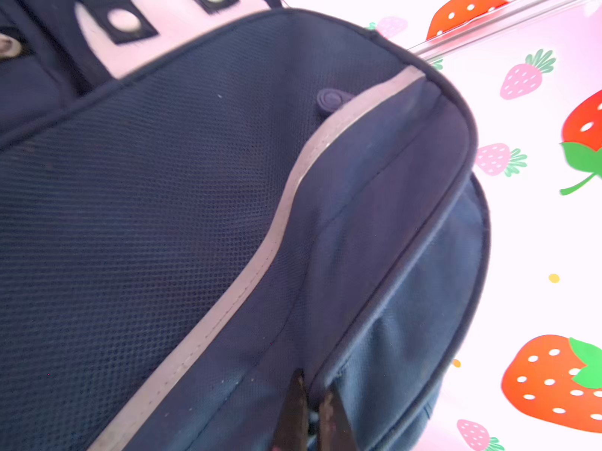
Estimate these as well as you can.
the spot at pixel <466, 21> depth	526 millimeters.
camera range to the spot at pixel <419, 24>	535 millimeters.
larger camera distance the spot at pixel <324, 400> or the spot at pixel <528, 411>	The spot at pixel <528, 411>.
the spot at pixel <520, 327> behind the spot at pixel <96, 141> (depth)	369 millimeters.
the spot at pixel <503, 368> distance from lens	498 millimeters.
